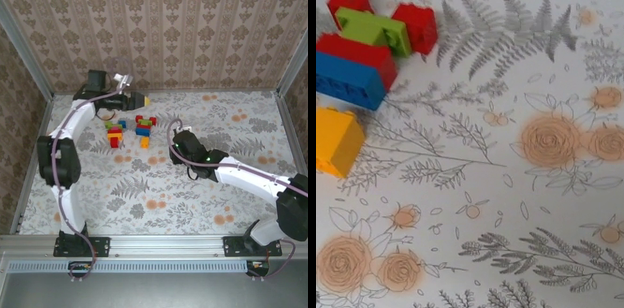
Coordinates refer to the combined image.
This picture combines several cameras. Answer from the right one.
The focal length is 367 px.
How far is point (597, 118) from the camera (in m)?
0.267
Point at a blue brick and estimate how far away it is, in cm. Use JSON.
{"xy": [346, 80], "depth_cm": 27.6}
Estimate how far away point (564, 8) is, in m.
0.309
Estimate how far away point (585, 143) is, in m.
0.261
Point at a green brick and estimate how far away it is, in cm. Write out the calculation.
Position in the image: (372, 26)
Edge pixels: (335, 16), (408, 42)
Apparent size = sqrt((408 - 335)^2 + (42 - 16)^2) = 77 px
Actual size: about 6.6 cm
Distance from the camera = focal length * actual size / apparent size = 367 * 6.6 / 77 = 31.5 cm
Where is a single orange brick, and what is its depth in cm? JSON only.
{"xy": [329, 140], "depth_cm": 26.0}
